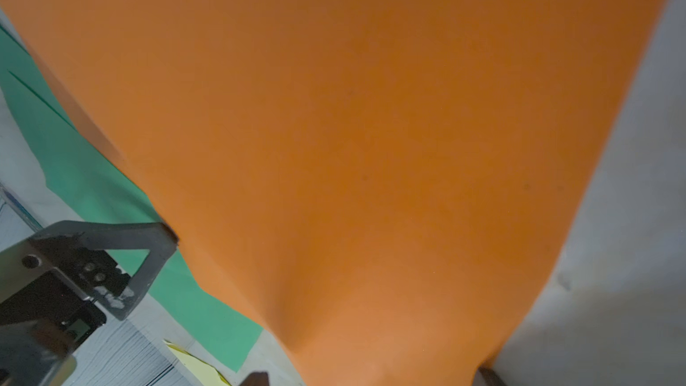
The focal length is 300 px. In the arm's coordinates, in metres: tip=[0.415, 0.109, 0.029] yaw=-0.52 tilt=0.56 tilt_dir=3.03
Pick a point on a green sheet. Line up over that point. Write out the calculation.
Green sheet: at (81, 175)
Spot straight below the gripper: (395, 337)
Error right in the image ≈ -0.262 m
Error up in the image ≈ -0.026 m (measured parallel to the ground, though from here the point appears above the landing spot)
Image right, in the arm's axes = (cos(yaw), sin(yaw)) = (cos(-0.52), sin(-0.52)) = (0.868, -0.497)
Image up, in the arm's axes = (-sin(yaw), cos(yaw)) = (0.497, 0.868)
Move = error right · image right + error up · image up = -0.262 · (0.868, -0.497) + (-0.026) · (0.497, 0.868) = (-0.240, 0.108) m
Goal = tip + move = (0.415, 0.109) + (-0.240, 0.108) = (0.175, 0.217) m
Distance to move = √((-0.240)² + 0.108²) = 0.263 m
Lined up to begin with (within 0.02 m)? 0.263 ≥ 0.02, so no
